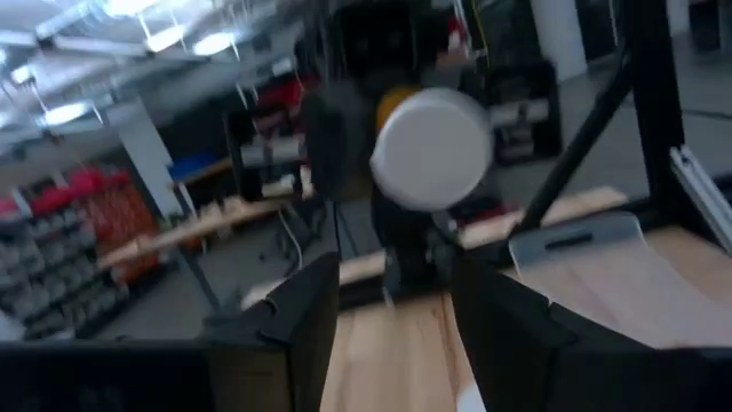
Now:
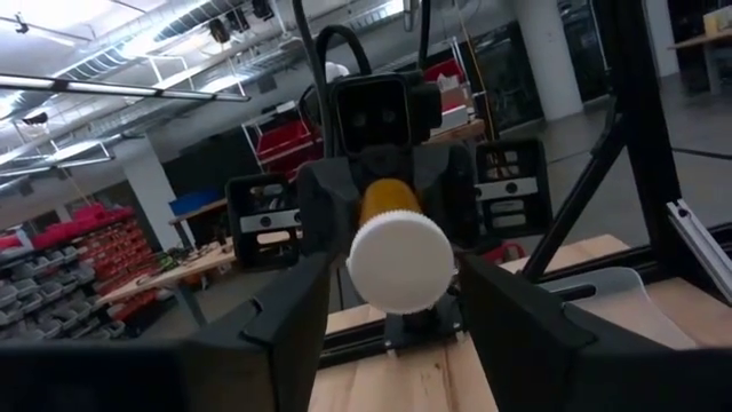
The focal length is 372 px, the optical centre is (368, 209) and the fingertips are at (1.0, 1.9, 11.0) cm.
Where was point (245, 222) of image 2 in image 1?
[246, 153]
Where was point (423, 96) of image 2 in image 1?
[430, 18]
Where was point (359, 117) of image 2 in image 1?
[362, 42]
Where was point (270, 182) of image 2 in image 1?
[272, 112]
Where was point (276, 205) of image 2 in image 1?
[278, 136]
